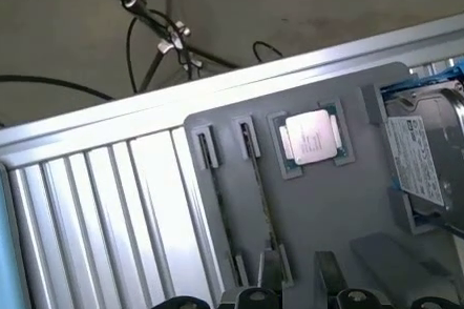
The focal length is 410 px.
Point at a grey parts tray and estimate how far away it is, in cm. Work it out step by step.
Pixel: (262, 200)
Endpoints: (209, 224), (390, 179)
Size in pixels = sqrt((390 - 209)**2 + (224 - 179)**2) = 187 px
True size ~ 16.5 cm
Depth = focal length * true size / size in pixels = 410 * 16.5 / 187 = 36.2 cm
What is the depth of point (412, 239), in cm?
36.6
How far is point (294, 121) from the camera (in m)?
0.352
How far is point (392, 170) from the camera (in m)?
0.359
